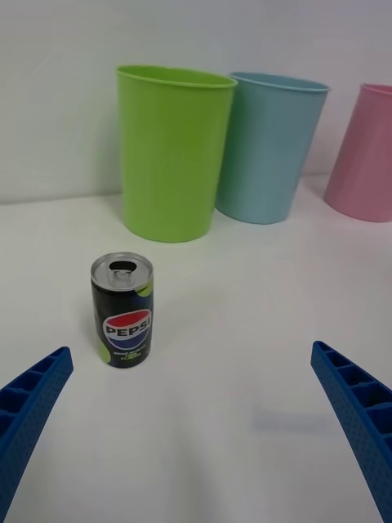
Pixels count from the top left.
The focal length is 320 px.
Is the can near (x=123, y=309) small enough across to fit a 0.07 m opening? yes
I need the length of the can near (x=123, y=309). Answer in meters. 0.110 m
Please report the distance between the lens and the can near (x=123, y=309). Answer in meters. 0.263 m
